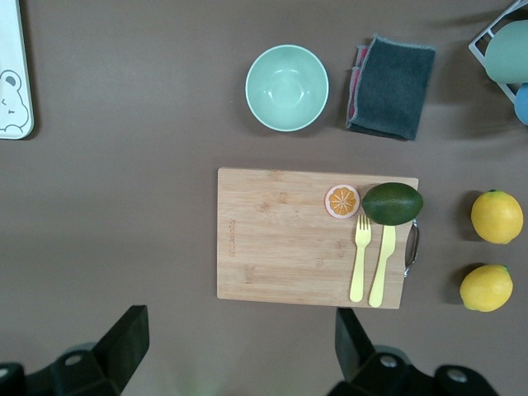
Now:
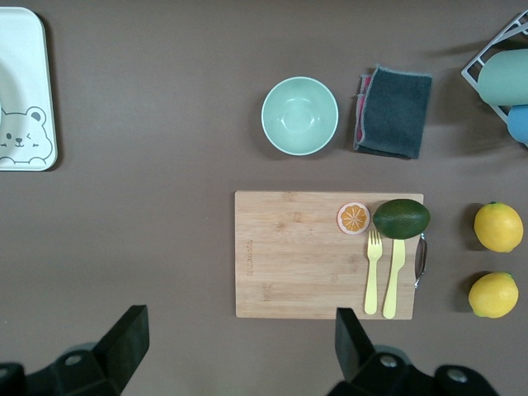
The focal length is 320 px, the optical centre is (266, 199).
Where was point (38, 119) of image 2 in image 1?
[13, 83]
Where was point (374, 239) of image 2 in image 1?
[363, 224]
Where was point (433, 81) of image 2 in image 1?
[436, 54]
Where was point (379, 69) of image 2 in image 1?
[376, 40]
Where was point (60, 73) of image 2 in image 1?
[35, 35]
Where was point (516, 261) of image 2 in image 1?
[512, 254]
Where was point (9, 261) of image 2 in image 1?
out of view
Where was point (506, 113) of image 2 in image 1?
[515, 92]
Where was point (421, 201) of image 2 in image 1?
[416, 186]
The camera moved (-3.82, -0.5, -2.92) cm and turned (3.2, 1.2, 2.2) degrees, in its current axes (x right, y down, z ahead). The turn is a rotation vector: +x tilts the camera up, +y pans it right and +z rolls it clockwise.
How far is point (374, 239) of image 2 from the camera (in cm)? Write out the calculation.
Match in image 1: (363, 224)
Lens distortion: small
With the camera's turn undone = (363, 224) rotated by (-3.2, -1.2, -2.2) degrees = (357, 238)
Parallax in x = 357 - 374 = -17 px
Pixels from centre = 357 - 266 = 91 px
Depth = (focal length · move right - pixels from centre · move ahead) / parallax = (320 · (-3.82) - 91 · (-2.92)) / (-17) = (-1222.4 - (-265.72)) / (-17) = -956.68 / (-17) = 56.3 cm
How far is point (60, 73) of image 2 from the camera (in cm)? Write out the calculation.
Match in image 1: (35, 35)
Lens distortion: small
With the camera's turn undone = (35, 35) rotated by (-3.2, -1.2, -2.2) degrees = (25, 64)
Parallax in x = 25 - 60 = -35 px
Pixels from centre = 25 - 266 = -241 px
Depth = (focal length · move right - pixels from centre · move ahead) / parallax = (320 · (-3.82) - (-241) · (-2.92)) / (-35) = (-1222.4 - 703.72) / (-35) = -1926.12 / (-35) = 55.0 cm
